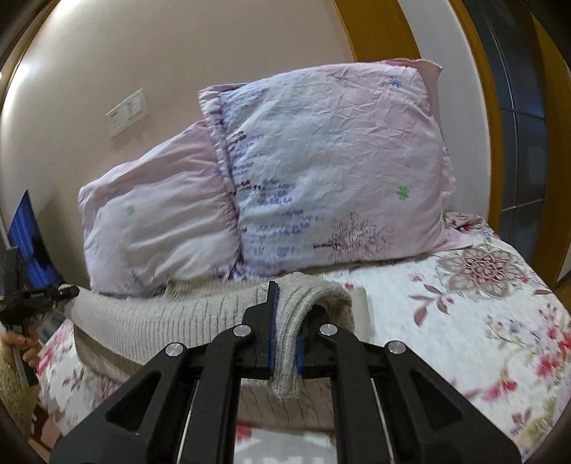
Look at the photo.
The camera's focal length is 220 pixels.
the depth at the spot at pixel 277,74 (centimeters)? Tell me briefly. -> Depth: 36.9 cm.
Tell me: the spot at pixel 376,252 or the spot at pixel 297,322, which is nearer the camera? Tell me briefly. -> The spot at pixel 297,322 is closest.
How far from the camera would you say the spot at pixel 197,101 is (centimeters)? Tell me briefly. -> Close to 40.6 cm.
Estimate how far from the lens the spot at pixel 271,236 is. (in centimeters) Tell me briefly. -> Somewhere near 38.1 cm.
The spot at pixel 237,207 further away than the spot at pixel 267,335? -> Yes.
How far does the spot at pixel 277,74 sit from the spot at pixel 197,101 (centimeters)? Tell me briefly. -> Looks like 18.9 cm.
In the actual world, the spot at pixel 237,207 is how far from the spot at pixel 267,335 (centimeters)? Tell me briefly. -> Somewhere around 36.6 cm.
